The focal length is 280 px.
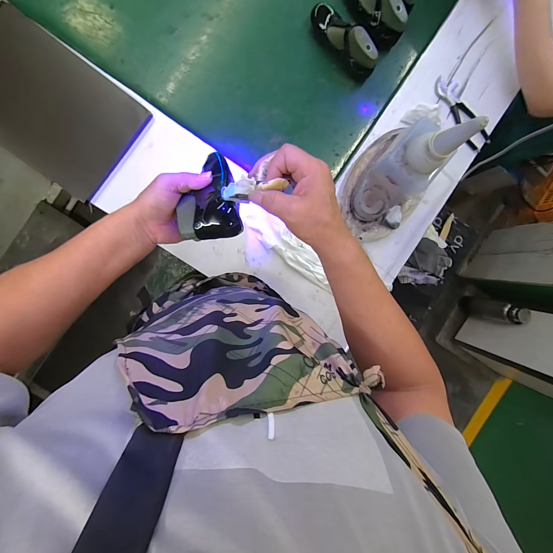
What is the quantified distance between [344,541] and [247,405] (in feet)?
0.29

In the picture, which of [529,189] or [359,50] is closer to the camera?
[359,50]

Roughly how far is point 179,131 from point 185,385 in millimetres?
592

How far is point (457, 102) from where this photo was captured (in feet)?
2.17

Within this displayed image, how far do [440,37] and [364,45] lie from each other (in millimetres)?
208

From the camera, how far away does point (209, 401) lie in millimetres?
187

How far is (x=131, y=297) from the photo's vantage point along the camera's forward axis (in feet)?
4.46

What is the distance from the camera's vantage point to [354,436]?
0.652 feet

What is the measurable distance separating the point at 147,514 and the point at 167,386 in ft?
0.24

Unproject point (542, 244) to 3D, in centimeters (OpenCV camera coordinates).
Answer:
(110.9, -13.3, 114.9)

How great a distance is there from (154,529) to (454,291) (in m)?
1.64

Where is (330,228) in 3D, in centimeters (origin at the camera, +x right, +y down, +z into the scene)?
(5.9, -5.2, 30.1)

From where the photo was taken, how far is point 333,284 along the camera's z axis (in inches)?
14.22

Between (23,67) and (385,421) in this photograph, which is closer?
(385,421)

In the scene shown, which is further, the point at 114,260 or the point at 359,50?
the point at 359,50

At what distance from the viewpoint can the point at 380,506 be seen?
0.16 metres

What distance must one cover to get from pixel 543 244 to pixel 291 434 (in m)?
1.48

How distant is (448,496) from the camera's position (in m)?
0.20

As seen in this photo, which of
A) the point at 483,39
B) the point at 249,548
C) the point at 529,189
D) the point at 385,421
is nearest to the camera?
the point at 249,548

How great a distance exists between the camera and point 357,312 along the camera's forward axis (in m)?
0.34

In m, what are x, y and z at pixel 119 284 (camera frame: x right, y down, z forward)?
(-0.747, 0.037, 1.325)

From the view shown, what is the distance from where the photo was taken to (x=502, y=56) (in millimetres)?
661

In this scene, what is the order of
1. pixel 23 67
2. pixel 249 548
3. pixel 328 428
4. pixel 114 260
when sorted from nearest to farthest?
pixel 249 548 → pixel 328 428 → pixel 114 260 → pixel 23 67
